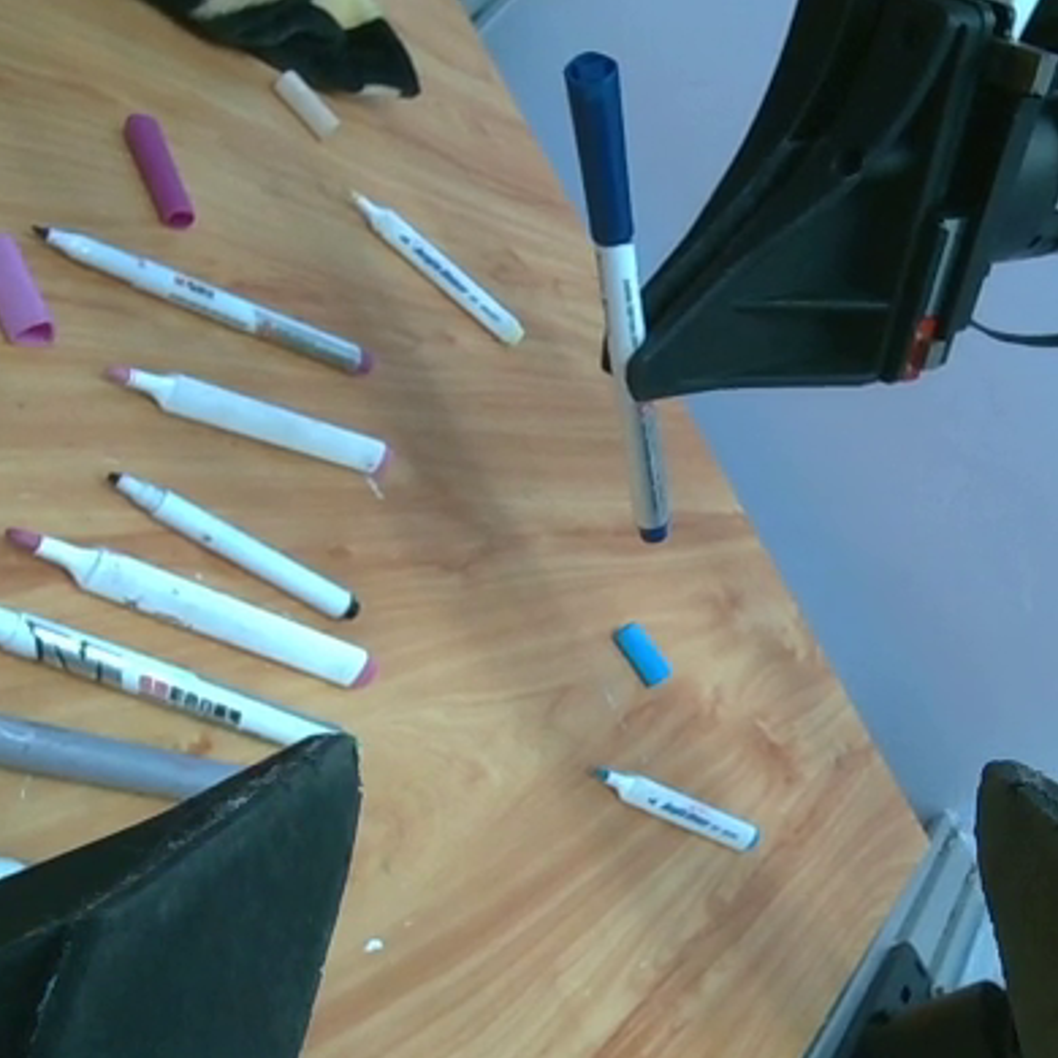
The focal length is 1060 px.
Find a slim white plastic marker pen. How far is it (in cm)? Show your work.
Position in the image: (429, 261)
Edges: (353, 194), (519, 339)
Span in the image = √((519 - 353)² + (339 - 194)²) = 220 px
Physical span ≈ 10.5 cm
Distance from the camera = focal length × physical span / span in the image = 1060 × 10.5 / 220 = 50.6 cm
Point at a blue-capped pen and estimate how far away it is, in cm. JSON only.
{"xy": [592, 77], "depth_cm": 23.4}
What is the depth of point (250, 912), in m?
0.114
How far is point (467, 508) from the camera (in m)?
0.452
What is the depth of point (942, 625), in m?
0.765
